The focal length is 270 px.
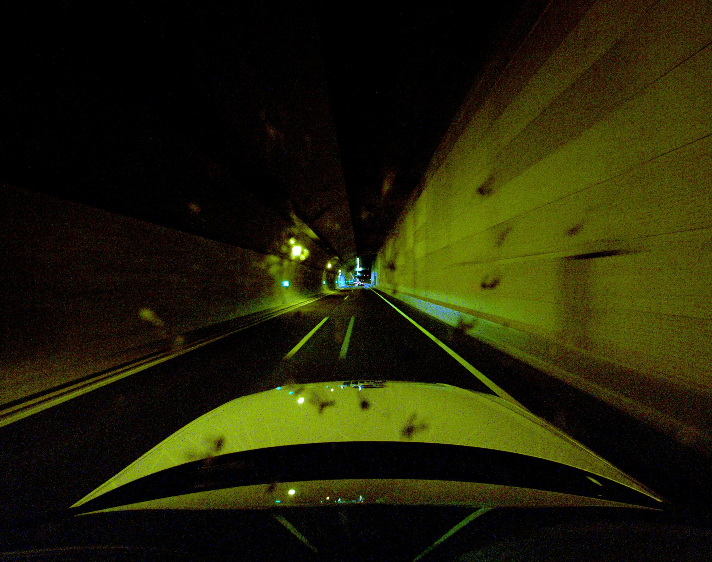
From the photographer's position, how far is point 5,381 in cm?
392

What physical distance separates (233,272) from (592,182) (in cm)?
1186

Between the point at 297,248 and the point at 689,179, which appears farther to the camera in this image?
the point at 297,248

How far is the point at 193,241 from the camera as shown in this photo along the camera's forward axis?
8574 millimetres

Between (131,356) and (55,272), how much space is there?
1970mm

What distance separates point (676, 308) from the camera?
322 cm

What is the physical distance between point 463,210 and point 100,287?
10.8m

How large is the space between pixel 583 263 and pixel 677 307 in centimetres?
181

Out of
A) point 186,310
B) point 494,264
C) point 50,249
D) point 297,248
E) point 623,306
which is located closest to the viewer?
point 623,306

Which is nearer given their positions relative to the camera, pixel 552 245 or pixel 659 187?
pixel 659 187

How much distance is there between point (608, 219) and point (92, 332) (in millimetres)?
9539

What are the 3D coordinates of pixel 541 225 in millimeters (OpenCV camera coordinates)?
(3844, -1128, 5681)

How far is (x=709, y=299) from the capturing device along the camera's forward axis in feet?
9.56

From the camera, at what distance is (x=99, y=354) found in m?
5.33

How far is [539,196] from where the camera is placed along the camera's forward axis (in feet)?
18.8

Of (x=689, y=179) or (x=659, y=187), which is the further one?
(x=659, y=187)

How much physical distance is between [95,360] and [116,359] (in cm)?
34

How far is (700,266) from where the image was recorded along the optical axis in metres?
3.01

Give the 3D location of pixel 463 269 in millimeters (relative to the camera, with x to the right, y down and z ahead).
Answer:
(3875, -354, 10091)

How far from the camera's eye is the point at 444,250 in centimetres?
1252

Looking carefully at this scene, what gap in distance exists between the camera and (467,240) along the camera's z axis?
382 inches

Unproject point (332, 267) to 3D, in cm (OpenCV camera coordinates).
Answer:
(-474, -204, 4488)

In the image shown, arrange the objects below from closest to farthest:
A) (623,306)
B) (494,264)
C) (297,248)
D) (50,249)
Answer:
(623,306) < (50,249) < (494,264) < (297,248)
